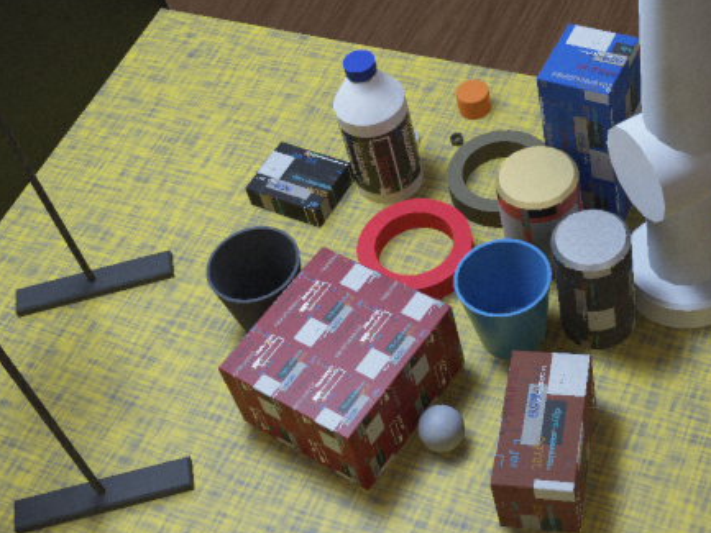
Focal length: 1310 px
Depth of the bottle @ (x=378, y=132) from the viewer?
The depth is 1.229 meters.
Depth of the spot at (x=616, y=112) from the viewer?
The depth is 1.120 meters.
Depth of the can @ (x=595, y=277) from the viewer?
The depth is 1.067 meters.
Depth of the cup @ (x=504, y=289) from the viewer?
The depth is 1.181 meters.
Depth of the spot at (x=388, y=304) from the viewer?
The depth is 1.121 meters.
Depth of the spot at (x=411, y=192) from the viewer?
The depth is 1.306 meters.
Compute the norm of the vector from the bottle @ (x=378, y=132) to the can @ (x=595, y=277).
Straight line: 0.274 meters.
